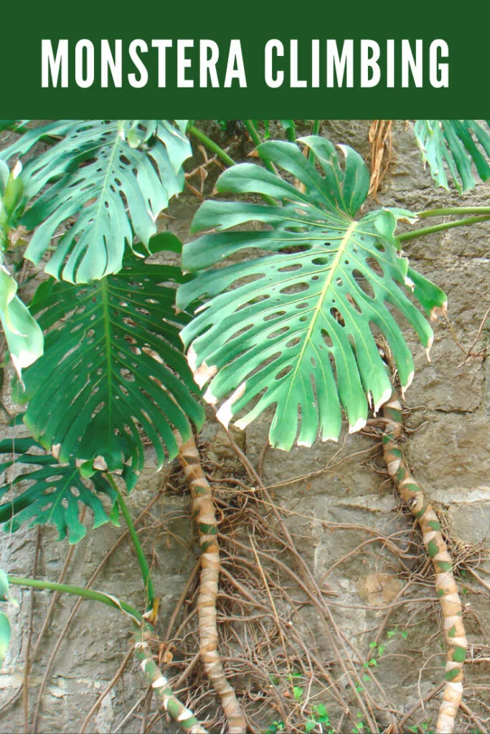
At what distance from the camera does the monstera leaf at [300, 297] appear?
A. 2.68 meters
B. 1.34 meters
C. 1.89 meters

C.

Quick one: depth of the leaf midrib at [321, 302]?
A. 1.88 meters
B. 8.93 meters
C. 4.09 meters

A.

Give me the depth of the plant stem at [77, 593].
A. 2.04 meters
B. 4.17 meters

A.

